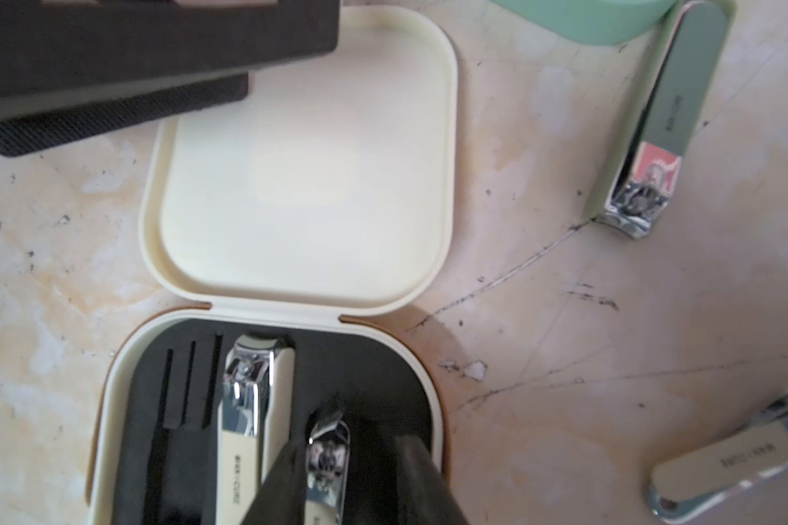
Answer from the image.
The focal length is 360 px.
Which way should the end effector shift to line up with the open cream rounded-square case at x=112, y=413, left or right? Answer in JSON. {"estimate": "left"}
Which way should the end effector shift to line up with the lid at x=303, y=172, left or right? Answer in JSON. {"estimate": "left"}
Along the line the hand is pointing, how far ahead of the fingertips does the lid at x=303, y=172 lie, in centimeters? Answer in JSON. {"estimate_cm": 7.4}
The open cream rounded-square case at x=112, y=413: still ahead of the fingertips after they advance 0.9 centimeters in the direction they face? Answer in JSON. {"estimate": true}
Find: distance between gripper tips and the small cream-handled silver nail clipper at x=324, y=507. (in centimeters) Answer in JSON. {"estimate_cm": 1.9}
